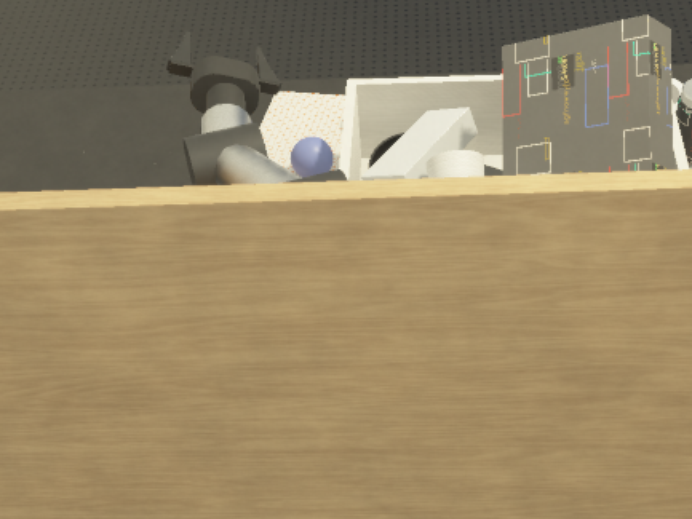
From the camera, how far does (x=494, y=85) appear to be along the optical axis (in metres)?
1.564

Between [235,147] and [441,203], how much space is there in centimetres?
47.7

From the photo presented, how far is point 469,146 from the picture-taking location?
162.8 centimetres

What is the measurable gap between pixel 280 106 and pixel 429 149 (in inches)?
15.54

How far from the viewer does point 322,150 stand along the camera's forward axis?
159.2 centimetres

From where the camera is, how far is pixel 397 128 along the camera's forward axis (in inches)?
63.59

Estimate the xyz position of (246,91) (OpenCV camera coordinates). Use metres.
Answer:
(-0.113, -0.191, 1.401)

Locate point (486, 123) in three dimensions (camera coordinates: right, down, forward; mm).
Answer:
(183, -177, 1603)

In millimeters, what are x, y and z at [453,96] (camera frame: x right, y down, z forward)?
(137, -208, 1578)

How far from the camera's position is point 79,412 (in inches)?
39.36

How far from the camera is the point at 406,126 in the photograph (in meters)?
1.613

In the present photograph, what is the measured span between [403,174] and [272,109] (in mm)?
420

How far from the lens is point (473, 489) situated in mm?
1049

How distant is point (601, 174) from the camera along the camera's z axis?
0.842 meters

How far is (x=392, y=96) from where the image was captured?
158.3cm
